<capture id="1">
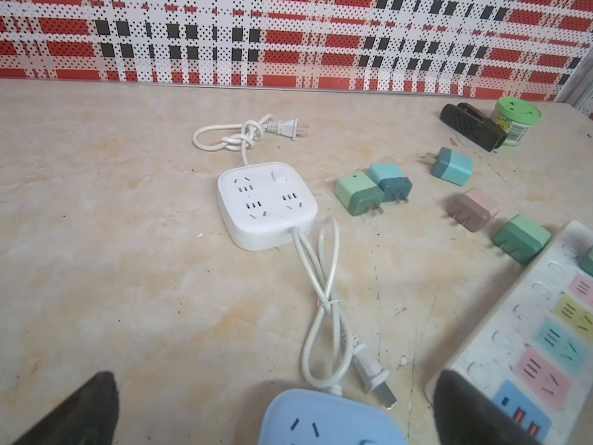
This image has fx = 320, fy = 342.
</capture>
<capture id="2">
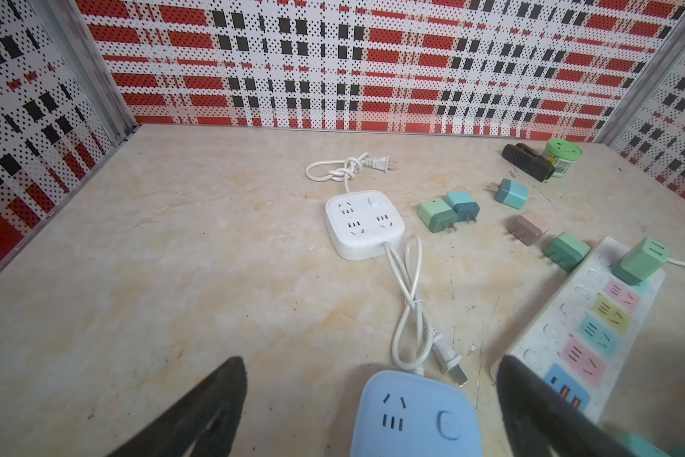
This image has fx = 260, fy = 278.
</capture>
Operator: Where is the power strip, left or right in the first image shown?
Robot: right
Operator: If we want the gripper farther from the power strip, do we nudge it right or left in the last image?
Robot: left
